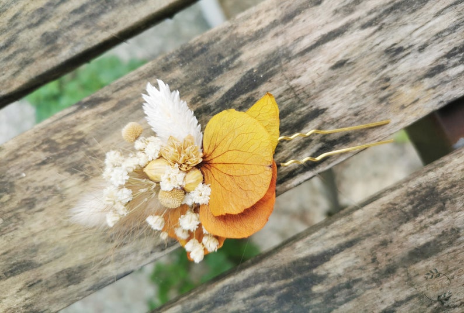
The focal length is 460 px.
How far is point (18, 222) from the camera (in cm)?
21.0
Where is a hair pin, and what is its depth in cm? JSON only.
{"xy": [193, 174], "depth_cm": 17.7}
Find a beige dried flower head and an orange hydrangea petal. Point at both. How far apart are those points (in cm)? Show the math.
Beige dried flower head: pixel (182, 152), depth ~ 17.7 cm
Orange hydrangea petal: pixel (236, 162), depth ~ 17.2 cm
Offset across the image ~ 2.1 cm
Depth offset = 17.7 - 17.2 = 0.5 cm
Total distance = sqrt(offset across the image**2 + depth offset**2) = sqrt(2.1**2 + 0.5**2) = 2.2 cm
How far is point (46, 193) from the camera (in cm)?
21.0
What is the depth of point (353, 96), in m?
0.20
